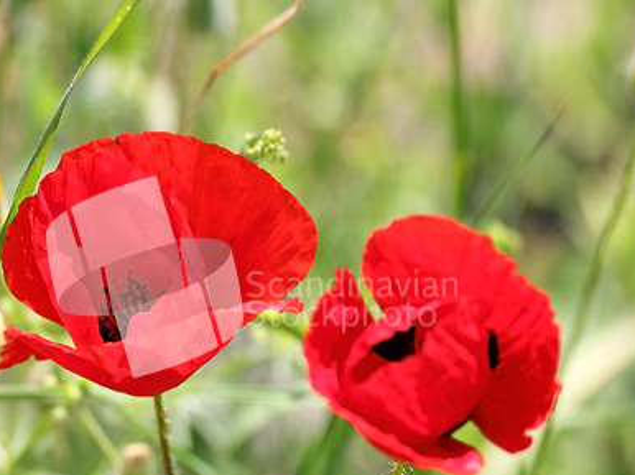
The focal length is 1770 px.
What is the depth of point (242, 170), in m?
0.40
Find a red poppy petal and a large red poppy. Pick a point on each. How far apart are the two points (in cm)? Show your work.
Red poppy petal: pixel (224, 204), depth ≈ 39.9 cm
Large red poppy: pixel (188, 211), depth ≈ 40.1 cm
Gap across the image ≈ 0.8 cm
Depth gap = 40.1 - 39.9 = 0.2 cm
Total distance = sqrt(gap across the image^2 + depth gap^2) = sqrt(0.8^2 + 0.2^2) = 0.8 cm
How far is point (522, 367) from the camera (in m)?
0.39
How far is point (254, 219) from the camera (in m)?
0.40
